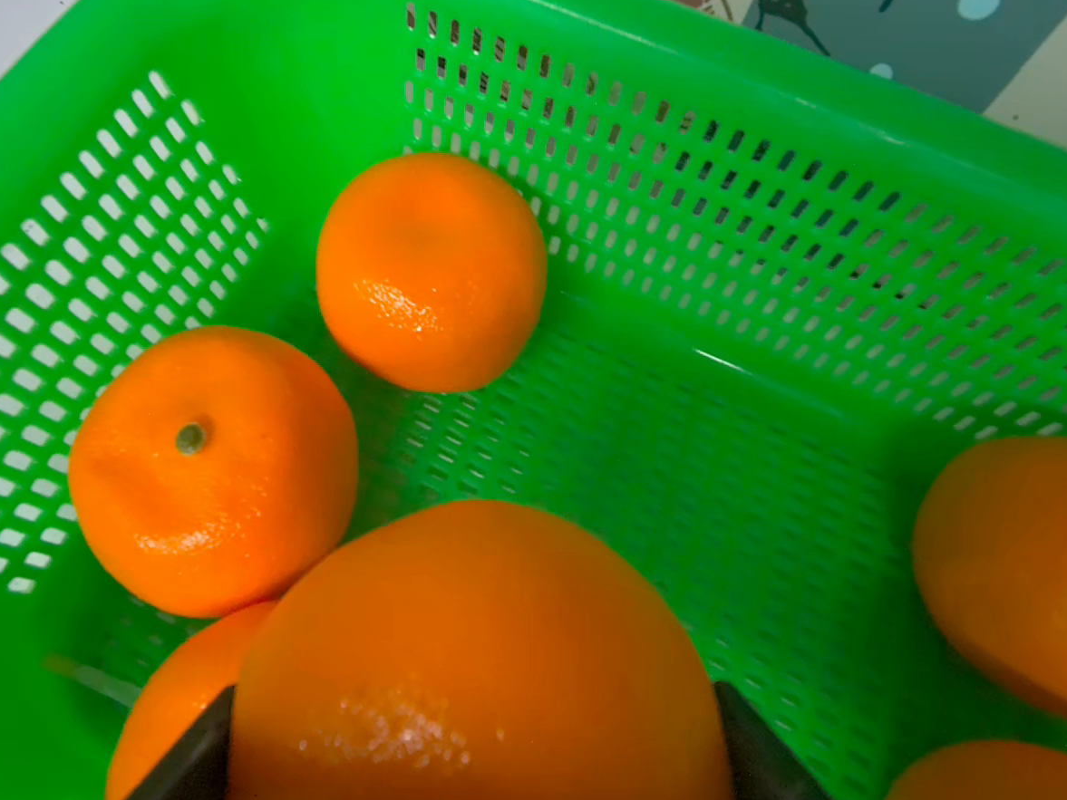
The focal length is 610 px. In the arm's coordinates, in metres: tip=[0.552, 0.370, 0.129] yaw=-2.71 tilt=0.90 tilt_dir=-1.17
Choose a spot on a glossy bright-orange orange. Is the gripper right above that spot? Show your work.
Glossy bright-orange orange: at (474, 631)
Where the gripper would land: (481, 715)
Error right in the image ≈ -0.002 m
Error up in the image ≈ 0.010 m
Image right, in the arm's axes = (cos(yaw), sin(yaw)) = (cos(-2.71), sin(-2.71)) = (-0.908, -0.418)
Image up, in the arm's axes = (-sin(yaw), cos(yaw)) = (0.418, -0.908)
Move = error right * image right + error up * image up = -0.002 * (-0.908, -0.418) + 0.010 * (0.418, -0.908) = (0.006, -0.008) m
Goal = tip + move = (0.552, 0.370) + (0.006, -0.008) = (0.558, 0.362) m
Length of the move = sqrt(0.006^2 + (-0.008)^2) = 0.010 m
Lined up (within 0.02 m)? 0.010 < 0.02, so yes
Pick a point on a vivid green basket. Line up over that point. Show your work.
Vivid green basket: at (553, 10)
Where the gripper would land: (481, 715)
Error right in the image ≈ 0.019 m
Error up in the image ≈ 0.161 m
Image right, in the arm's axes = (cos(yaw), sin(yaw)) = (cos(-2.71), sin(-2.71)) = (-0.908, -0.418)
Image up, in the arm's axes = (-sin(yaw), cos(yaw)) = (0.418, -0.908)
Move = error right * image right + error up * image up = 0.019 * (-0.908, -0.418) + 0.161 * (0.418, -0.908) = (0.050, -0.154) m
Goal = tip + move = (0.552, 0.370) + (0.050, -0.154) = (0.602, 0.216) m
Length of the move = sqrt(0.050^2 + (-0.154)^2) = 0.162 m
Already lined up (within 0.02 m)? 0.162 >= 0.02, so no
